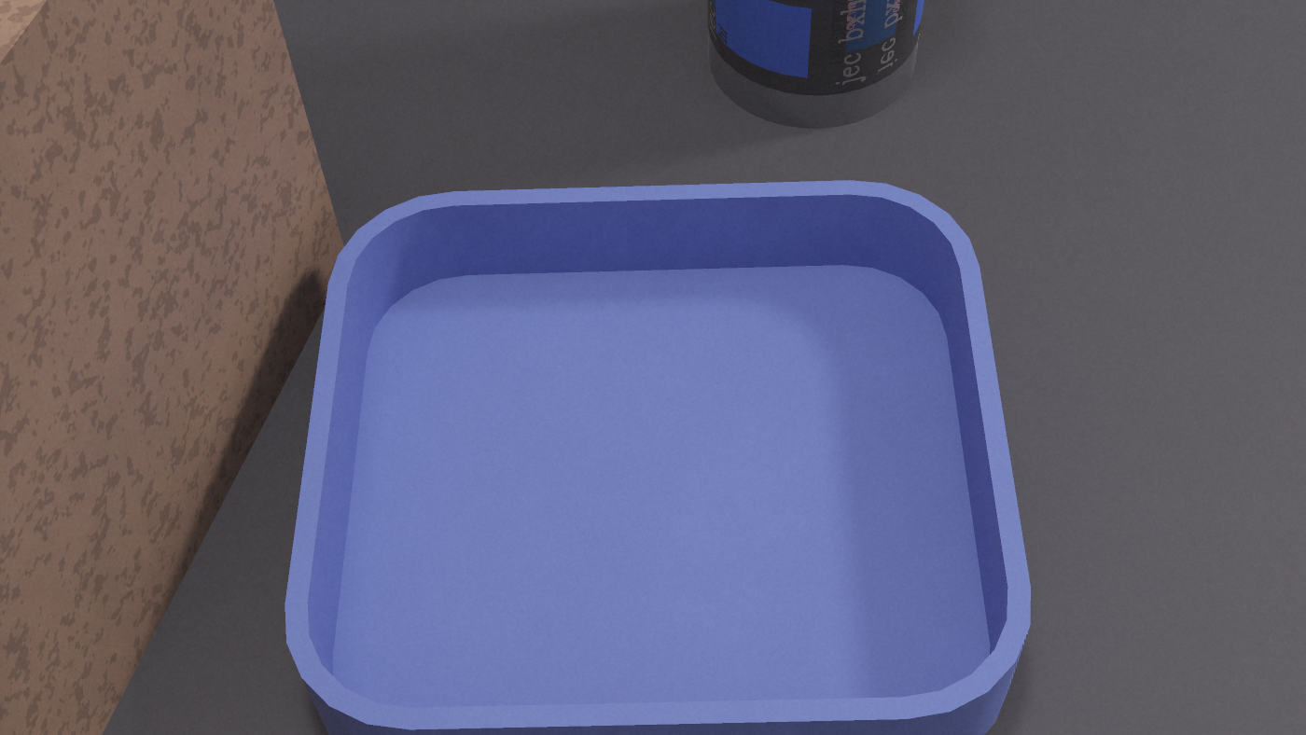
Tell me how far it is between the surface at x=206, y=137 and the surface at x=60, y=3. 74 millimetres
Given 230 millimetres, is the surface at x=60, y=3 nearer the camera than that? no
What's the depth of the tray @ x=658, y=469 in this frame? 457 millimetres
